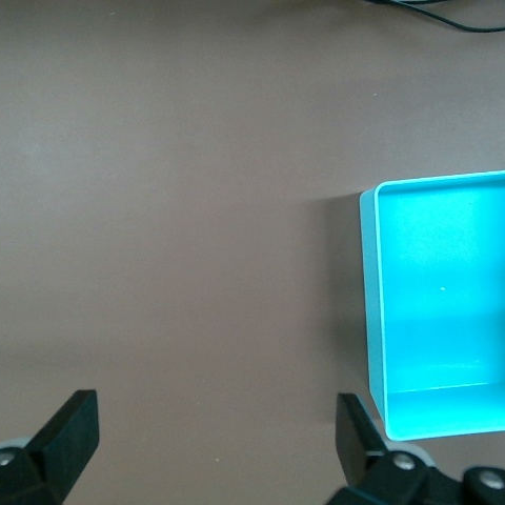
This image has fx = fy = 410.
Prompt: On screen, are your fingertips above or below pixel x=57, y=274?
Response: In the image, the fingertips are below pixel x=57, y=274.

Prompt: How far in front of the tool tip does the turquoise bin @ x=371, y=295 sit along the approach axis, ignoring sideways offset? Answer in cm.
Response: Something like 37.1 centimeters.

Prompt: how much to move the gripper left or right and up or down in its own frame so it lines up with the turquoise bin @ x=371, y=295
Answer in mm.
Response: Shift 179 millimeters to the right and 38 millimeters down.

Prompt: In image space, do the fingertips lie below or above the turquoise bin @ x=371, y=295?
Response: The fingertips appear below the turquoise bin @ x=371, y=295 in the image.

